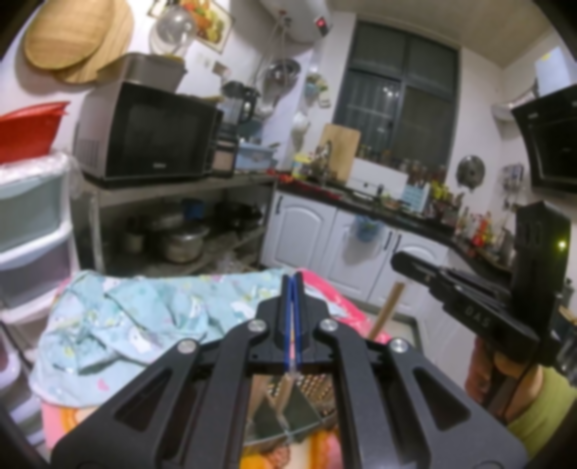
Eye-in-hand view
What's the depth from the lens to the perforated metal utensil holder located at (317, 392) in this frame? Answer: The perforated metal utensil holder located at (317, 392) sits about 10.7 inches away.
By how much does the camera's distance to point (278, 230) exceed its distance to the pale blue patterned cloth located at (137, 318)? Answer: 48.1 inches.
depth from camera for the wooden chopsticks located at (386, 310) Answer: About 7.4 inches from the camera.
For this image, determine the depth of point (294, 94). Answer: Depth: 60.4 inches.
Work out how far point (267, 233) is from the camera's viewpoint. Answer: Somewhere near 62.4 inches.
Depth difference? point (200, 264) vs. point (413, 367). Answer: Roughly 33.6 inches.
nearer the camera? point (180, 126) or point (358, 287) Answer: The closer one is point (180, 126).
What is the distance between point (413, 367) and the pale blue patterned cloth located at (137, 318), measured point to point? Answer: Somewhere around 17.7 inches.
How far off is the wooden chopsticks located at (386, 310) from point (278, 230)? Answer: roughly 54.2 inches
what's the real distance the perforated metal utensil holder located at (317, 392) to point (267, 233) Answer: The distance is about 52.9 inches.
